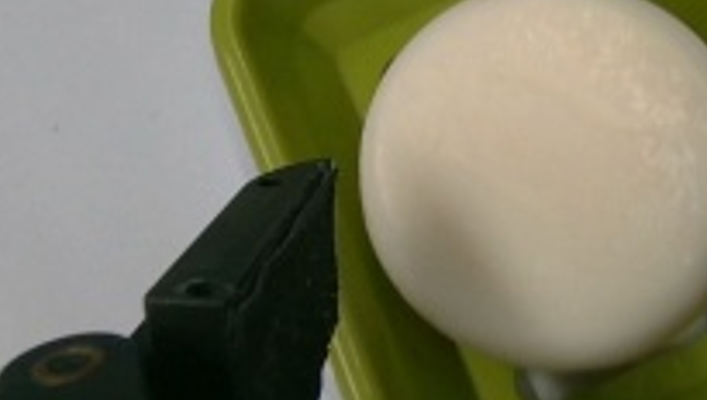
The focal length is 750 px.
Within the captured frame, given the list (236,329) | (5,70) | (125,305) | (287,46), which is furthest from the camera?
(5,70)

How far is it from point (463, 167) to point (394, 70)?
22mm

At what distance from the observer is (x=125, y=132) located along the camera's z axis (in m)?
0.189

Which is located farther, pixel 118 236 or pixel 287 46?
pixel 118 236

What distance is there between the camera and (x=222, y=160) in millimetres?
181

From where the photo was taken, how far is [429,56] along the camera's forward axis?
121 mm

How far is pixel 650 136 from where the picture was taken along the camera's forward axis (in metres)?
0.107

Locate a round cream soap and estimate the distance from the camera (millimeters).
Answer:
(556, 170), 109 millimeters

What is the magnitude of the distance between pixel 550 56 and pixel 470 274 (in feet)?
0.118

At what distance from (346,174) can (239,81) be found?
0.027 meters

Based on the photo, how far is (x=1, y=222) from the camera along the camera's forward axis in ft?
0.633

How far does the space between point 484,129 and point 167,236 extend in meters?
0.092

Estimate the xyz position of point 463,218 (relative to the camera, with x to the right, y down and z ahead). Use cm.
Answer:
(1.7, 0.3, 11.3)

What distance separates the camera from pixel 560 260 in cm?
10.8

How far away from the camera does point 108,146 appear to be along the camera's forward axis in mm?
190

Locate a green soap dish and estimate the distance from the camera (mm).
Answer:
[274, 15], 154 mm

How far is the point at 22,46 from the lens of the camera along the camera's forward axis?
203 mm

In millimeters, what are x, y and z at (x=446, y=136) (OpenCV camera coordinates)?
(15, -10, 116)

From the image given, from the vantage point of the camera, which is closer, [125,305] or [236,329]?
[236,329]
